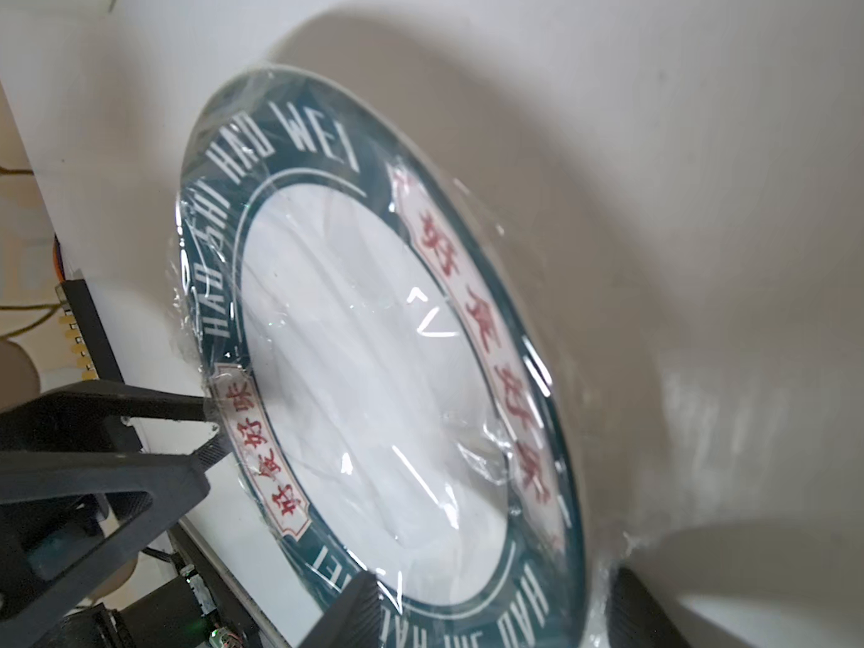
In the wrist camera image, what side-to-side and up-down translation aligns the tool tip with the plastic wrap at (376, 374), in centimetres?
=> left by 3.1 / up by 3.1
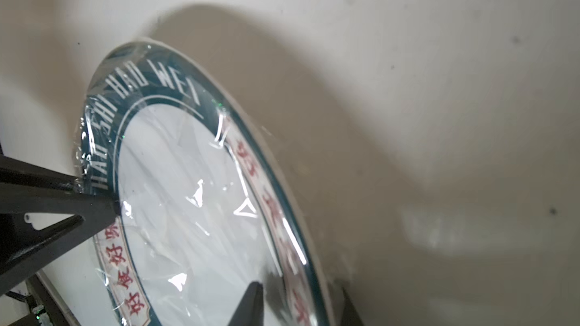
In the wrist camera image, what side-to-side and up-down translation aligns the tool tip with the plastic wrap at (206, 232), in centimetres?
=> left by 3.5 / up by 0.6
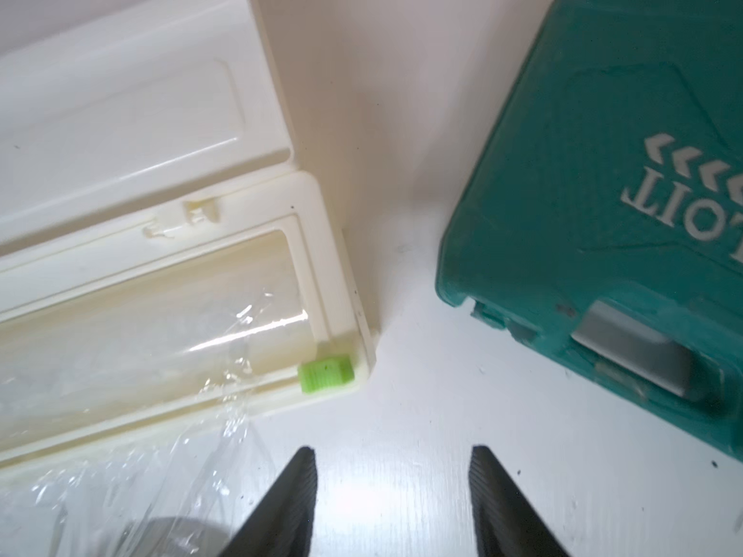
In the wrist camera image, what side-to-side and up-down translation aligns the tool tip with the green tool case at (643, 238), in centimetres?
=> right by 12.2 / up by 3.7
